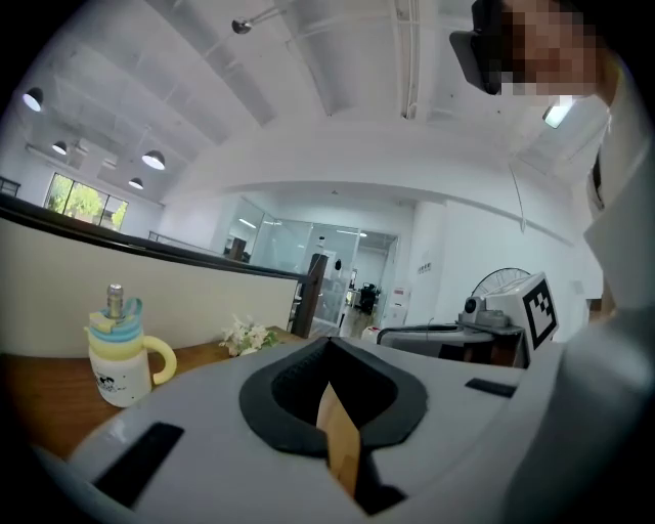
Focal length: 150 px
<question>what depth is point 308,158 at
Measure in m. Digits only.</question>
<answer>1.834</answer>
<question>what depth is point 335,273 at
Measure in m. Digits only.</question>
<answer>3.496</answer>
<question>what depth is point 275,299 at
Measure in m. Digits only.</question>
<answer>0.814</answer>
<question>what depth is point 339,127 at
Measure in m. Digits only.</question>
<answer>1.808</answer>
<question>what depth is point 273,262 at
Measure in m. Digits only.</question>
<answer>3.846</answer>
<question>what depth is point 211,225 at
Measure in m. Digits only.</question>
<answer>2.508</answer>
